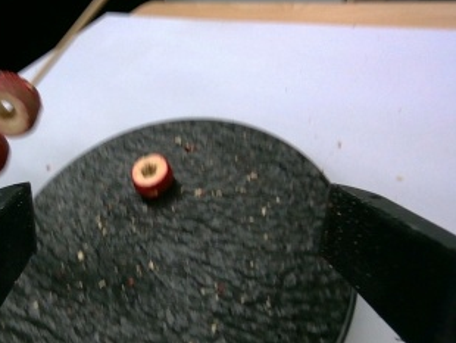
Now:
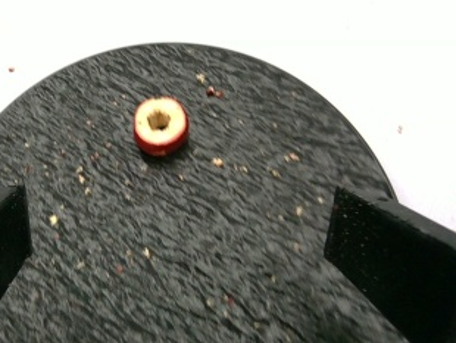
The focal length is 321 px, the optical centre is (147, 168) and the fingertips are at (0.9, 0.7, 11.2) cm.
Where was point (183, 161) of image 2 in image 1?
[173, 197]
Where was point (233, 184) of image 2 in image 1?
[212, 205]
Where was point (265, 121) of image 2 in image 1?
[229, 157]
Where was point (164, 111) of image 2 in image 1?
[151, 162]
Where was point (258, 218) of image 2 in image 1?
[234, 224]
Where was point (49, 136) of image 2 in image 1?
[74, 199]
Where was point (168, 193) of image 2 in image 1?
[164, 221]
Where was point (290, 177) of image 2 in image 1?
[254, 191]
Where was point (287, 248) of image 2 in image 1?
[259, 240]
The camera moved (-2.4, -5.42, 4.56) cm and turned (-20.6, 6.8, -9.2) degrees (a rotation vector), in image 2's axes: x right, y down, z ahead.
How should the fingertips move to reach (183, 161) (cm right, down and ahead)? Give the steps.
Same point in image 1: (173, 197)
Lens distortion: small
Corrected for the turn = (173, 197) rotated by (20.6, -6.8, 9.2) degrees = (139, 81)
Shift in y = 81 - 161 = -80 px
Pixels from centre = 81 - 168 = -87 px
Depth = (focal length * move down - pixels from centre * move ahead) / shift = (321 * (-5.42) - (-87) * 4.56) / (-80) = (-1739.82 - (-396.72)) / (-80) = -1343.1 / (-80) = 16.8 cm
Right of the camera = (x - centre x) * depth / focal length = (183 - 147) * 16.8 / 321 = 1.9 cm
Down from the camera = (y - centre y) * depth / focal length = (161 - 168) * 16.8 / 321 = -0.4 cm
Offset = (right, down, depth) - fingertips = (1.9, -0.4, 16.8) - (0.9, 0.7, 11.2) = (1.0, -1.1, 5.6) cm
Would closing now pinch that exact spot? no
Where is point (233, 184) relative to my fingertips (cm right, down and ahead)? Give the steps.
Same point in image 1: (212, 205)
Lens distortion: small
Corrected for the turn = (212, 205) rotated by (20.6, -6.8, 9.2) degrees = (176, 96)
Shift in y = 96 - 184 = -88 px
Pixels from centre = 96 - 168 = -72 px
Depth = (focal length * move down - pixels from centre * move ahead) / shift = (321 * (-5.42) - (-72) * 4.56) / (-88) = (-1739.82 - (-328.32)) / (-88) = -1411.5 / (-88) = 16.0 cm
Right of the camera = (x - centre x) * depth / focal length = (233 - 147) * 16.0 / 321 = 4.3 cm
Down from the camera = (y - centre y) * depth / focal length = (184 - 168) * 16.0 / 321 = 0.8 cm
Offset = (right, down, depth) - fingertips = (4.3, 0.8, 16.0) - (0.9, 0.7, 11.2) = (3.4, 0.1, 4.8) cm
Would closing now pinch that exact spot? no
